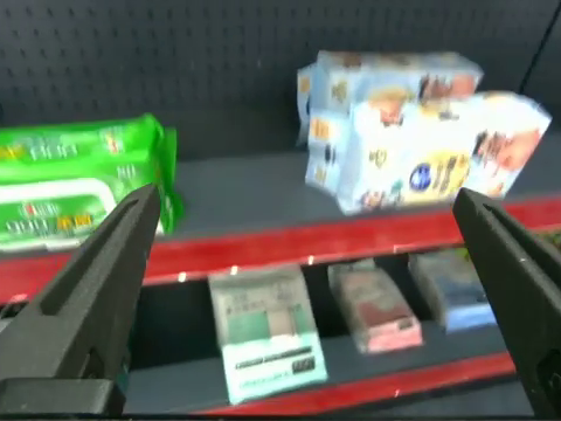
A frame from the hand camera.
Input: How far away from the viewer does the white packs located at (422, 146) sit, in cm?
Output: Around 38.4 cm.
Input: Taking the spot at pixel (13, 346) as the reference, how far behind it is the spot at pixel (182, 176) in depth, in cm?
Output: The spot at pixel (182, 176) sits 38.9 cm further back.
Input: Of the spot at pixel (178, 140) and the green pack located at (42, 193), which lies nearer to the camera?
Output: The green pack located at (42, 193) is nearer the lens.
Input: How much distance separates the camera from the spot at pixel (430, 192), in cm?
Output: Roughly 42.4 cm.
